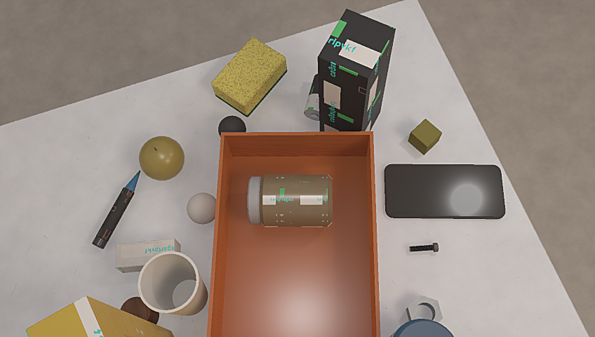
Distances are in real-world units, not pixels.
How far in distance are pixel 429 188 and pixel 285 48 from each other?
310 mm

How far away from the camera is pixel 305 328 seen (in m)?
0.732

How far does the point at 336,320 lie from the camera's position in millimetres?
733

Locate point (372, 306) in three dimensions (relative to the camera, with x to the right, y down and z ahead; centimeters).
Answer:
(9.3, 17.2, 71.7)

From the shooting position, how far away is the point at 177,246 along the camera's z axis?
766 millimetres

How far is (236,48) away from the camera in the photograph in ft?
5.315

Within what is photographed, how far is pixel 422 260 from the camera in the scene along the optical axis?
2.492 ft

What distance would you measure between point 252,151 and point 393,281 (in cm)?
26.1

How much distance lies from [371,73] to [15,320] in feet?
1.833

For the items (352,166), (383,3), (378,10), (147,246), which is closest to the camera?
(147,246)

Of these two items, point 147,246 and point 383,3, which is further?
point 383,3

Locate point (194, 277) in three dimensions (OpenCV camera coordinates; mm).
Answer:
(-133, 141, 745)

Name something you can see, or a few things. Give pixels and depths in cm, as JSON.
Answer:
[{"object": "box", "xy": [141, 253], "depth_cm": 74.7}, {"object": "bolt", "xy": [424, 248], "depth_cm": 75.6}]

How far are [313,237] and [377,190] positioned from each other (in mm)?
111

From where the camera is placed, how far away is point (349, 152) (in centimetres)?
80.4

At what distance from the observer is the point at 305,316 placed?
0.737 meters

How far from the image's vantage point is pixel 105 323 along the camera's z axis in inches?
19.28

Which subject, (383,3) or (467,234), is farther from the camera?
(383,3)
